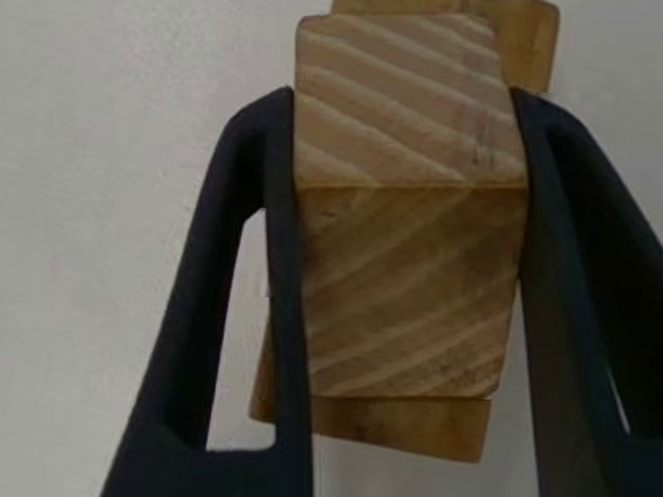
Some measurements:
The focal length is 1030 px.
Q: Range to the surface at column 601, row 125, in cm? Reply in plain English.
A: The camera sees the surface at column 601, row 125 at a depth of 18 cm.
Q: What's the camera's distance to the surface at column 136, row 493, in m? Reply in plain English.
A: The estimated depth of the surface at column 136, row 493 from the camera is 0.08 m.
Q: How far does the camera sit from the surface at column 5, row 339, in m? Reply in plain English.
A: The distance from the camera to the surface at column 5, row 339 is 0.17 m.
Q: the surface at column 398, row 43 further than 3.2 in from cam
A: Yes
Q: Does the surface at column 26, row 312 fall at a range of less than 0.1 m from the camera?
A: No
